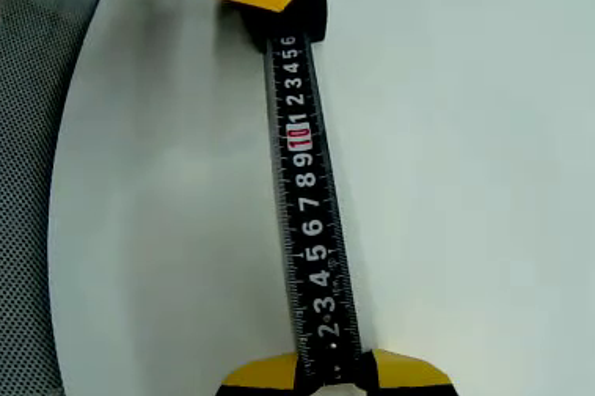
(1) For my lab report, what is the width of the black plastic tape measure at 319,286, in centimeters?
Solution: About 2.3 centimeters.
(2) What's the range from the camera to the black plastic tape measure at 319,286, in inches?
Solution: About 4.6 inches.
